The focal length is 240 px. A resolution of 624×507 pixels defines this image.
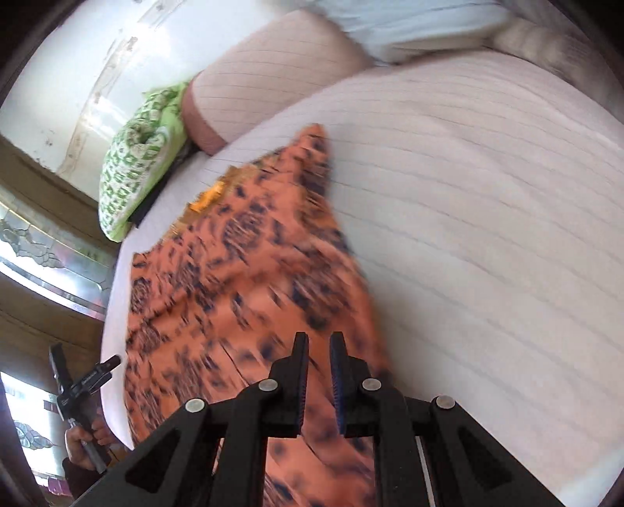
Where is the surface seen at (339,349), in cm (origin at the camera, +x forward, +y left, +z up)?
(10.4, -0.9, -3.3)

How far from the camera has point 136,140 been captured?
40.8 centimetres

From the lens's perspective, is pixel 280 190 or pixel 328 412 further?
pixel 280 190

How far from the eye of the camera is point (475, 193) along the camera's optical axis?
158 millimetres

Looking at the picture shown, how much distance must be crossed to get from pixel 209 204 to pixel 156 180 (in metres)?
0.399

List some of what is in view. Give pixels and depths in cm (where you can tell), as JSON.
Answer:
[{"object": "pinkish bolster", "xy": [272, 81], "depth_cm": 41.1}, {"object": "garment", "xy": [242, 281], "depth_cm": 24.1}, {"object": "pale blue pillow", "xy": [413, 23]}]

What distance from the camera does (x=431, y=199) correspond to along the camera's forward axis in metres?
0.179

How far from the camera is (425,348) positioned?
0.142 m

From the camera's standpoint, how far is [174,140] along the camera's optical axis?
475mm

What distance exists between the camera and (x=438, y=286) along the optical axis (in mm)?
152

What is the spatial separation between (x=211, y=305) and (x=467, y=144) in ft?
1.054

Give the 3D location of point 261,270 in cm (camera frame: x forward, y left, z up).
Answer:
(23.1, 5.6, 0.5)

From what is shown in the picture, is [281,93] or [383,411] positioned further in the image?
[281,93]

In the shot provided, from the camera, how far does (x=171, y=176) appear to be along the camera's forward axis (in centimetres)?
61.4

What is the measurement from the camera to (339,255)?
18.7 centimetres

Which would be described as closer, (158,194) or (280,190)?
(280,190)

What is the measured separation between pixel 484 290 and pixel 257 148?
1.356 ft

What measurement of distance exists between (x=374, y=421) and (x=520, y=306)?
12.5 centimetres
